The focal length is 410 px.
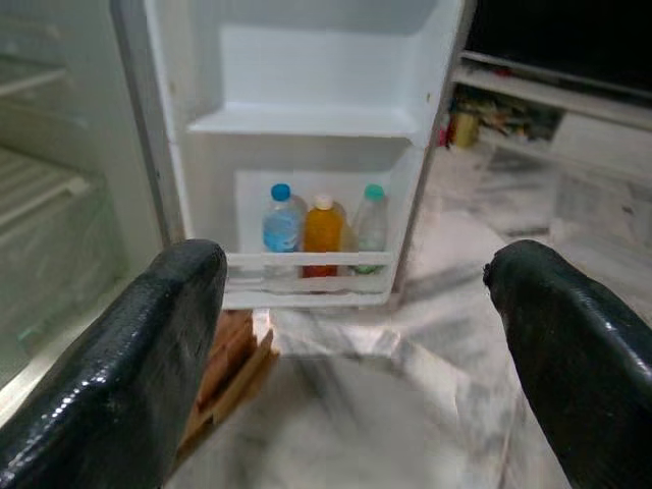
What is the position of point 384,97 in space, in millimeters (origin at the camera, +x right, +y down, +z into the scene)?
(91, -211, 618)

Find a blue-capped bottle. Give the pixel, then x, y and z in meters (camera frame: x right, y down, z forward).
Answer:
(280, 219), at (-0.069, -0.029, 0.656)

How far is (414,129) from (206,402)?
64.4cm

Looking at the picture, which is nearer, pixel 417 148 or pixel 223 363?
pixel 417 148

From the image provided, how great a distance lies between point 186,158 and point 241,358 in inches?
19.06

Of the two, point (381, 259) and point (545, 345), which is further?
point (381, 259)

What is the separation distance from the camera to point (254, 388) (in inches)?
35.27

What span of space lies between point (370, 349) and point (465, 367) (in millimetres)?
234

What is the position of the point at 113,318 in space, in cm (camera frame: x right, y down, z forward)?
(-3.3, 1.3, 6.4)

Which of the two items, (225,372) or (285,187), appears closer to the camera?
(285,187)

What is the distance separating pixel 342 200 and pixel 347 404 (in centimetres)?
47.0

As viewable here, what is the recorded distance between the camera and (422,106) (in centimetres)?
56.7

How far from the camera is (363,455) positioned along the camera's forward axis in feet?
2.69

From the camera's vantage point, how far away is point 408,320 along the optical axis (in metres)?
1.09

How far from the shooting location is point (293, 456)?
2.650 ft

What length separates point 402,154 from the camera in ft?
2.11

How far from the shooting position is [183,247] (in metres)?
0.09

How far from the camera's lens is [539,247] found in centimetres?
9.4
